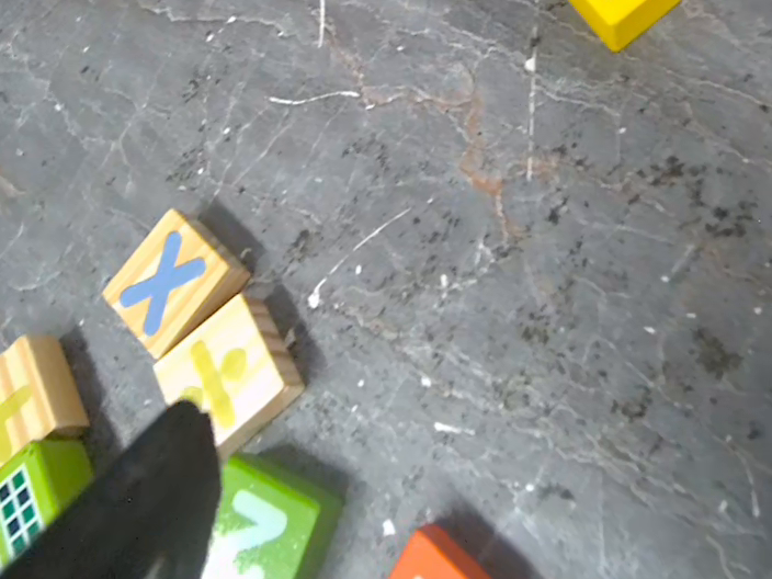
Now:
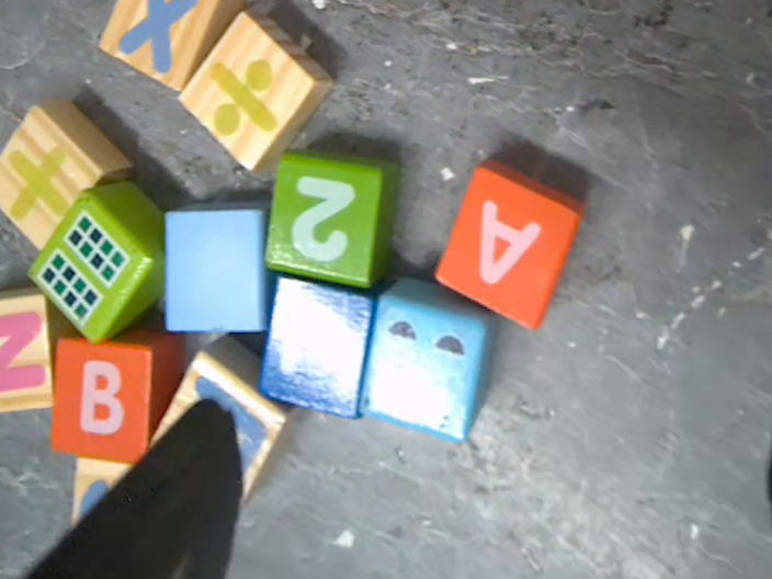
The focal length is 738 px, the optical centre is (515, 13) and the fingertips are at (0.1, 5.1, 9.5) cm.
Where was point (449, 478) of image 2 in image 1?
out of view
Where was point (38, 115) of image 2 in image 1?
[23, 346]
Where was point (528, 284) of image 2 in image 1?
out of view
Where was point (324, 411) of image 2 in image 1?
out of view
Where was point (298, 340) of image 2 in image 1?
out of view
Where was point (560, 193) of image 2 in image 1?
out of view
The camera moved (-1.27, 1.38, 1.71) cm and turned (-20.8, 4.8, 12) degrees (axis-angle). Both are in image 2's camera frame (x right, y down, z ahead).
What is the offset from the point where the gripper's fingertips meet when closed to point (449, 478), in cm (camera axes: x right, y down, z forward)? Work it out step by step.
Same point in image 1: out of view, so can't triangulate
Depth: about 20.0 cm
Right of the camera: about -1.8 cm
Down from the camera: about 11.8 cm
From the fingertips = (right, down, depth) - fingertips = (-1.8, 11.8, 20.0) - (0.1, 5.1, 9.5) = (-1.9, 6.7, 10.5) cm
If I closed now, would that point be between the fingertips? no
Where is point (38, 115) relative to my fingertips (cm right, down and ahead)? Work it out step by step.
Same point in image 1: (23, 346)
Lens distortion: small, but non-square pixels can throw off triangulation
Depth: about 21.4 cm
Right of the camera: about -13.8 cm
Down from the camera: about 2.8 cm
From the fingertips = (right, down, depth) - fingertips = (-13.8, 2.8, 21.4) - (0.1, 5.1, 9.5) = (-13.9, -2.3, 11.9) cm
If I closed now, would that point be between the fingertips? no
